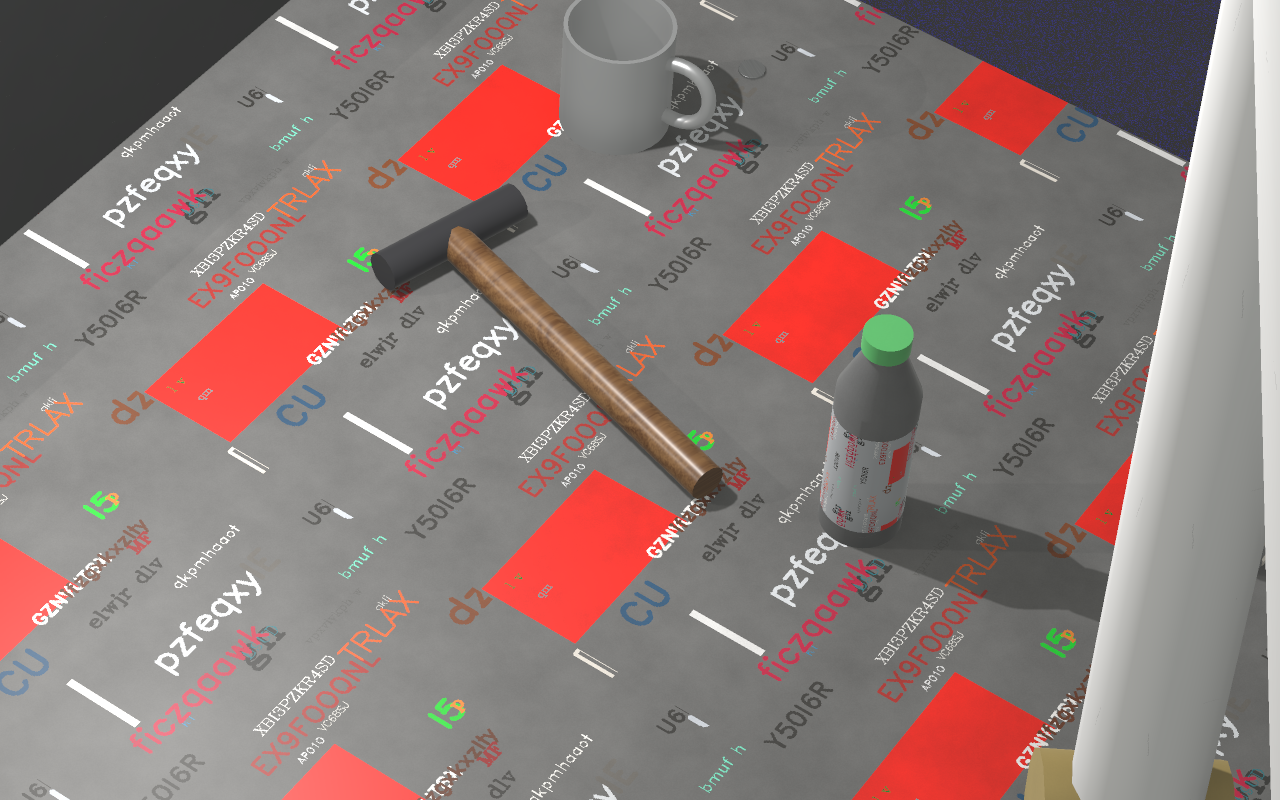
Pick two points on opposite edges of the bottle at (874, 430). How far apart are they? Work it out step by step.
Physical span ~ 5.2 cm
Opposite edges: (830, 424), (915, 437)
Apparent span = sqrt((915 - 830)**2 + (437 - 424)**2) = 86 px
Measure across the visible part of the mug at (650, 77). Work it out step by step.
Physical span ~ 10.0 cm
Opposite edges: (561, 77), (707, 77)
Apparent span = 707 - 561 = 146 px
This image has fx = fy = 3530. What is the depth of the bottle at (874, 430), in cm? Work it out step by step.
Distance = focal length * physical span / apparent span = 3530 * 5.2 / 86 = 213.4 cm
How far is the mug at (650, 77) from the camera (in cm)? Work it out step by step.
Distance = focal length * physical span / apparent span = 3530 * 10.0 / 146 = 241.8 cm
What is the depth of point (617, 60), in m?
2.446
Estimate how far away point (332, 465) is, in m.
2.213
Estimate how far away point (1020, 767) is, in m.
2.086
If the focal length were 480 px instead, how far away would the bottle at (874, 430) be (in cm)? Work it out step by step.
Distance = focal length * physical span / apparent span = 480 * 5.2 / 86 = 29.0 cm
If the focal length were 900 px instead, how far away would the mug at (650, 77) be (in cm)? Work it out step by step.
Distance = focal length * physical span / apparent span = 900 * 10.0 / 146 = 61.6 cm
